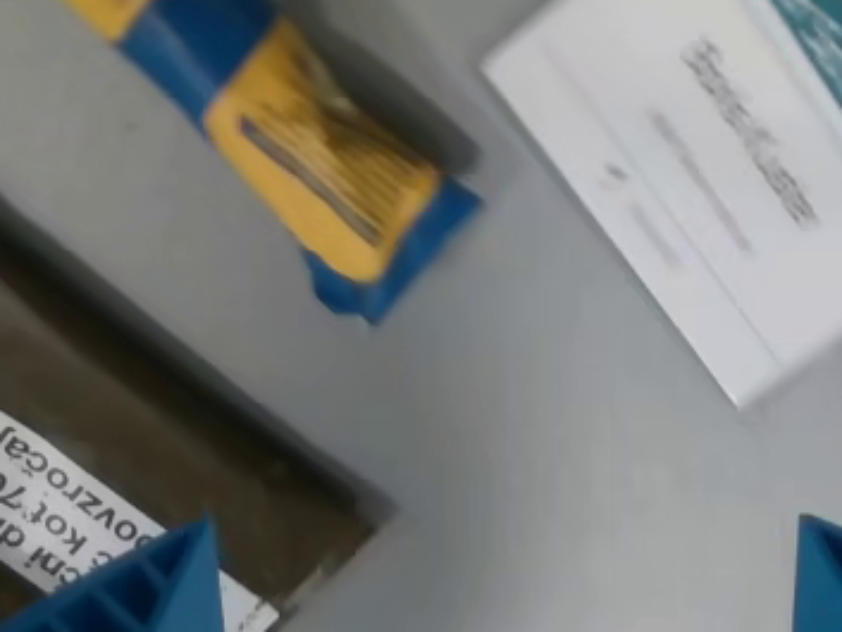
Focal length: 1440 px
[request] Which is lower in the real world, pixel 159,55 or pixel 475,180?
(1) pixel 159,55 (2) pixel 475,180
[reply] 2
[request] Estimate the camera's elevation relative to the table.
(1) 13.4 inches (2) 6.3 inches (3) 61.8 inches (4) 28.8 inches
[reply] 1
